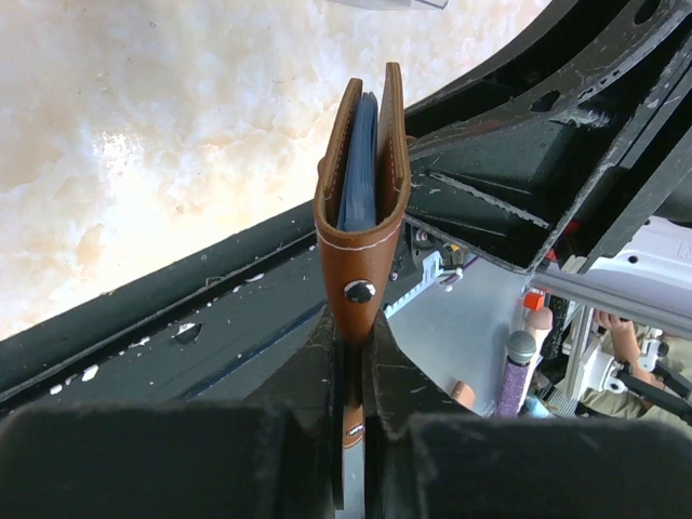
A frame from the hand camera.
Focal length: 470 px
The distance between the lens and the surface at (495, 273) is 709 millimeters.
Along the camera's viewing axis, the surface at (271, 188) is 341 millimeters out.
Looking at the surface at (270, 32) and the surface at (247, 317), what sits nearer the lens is the surface at (270, 32).
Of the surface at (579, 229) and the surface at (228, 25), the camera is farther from the surface at (228, 25).
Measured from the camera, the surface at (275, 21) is 301 millimeters away.
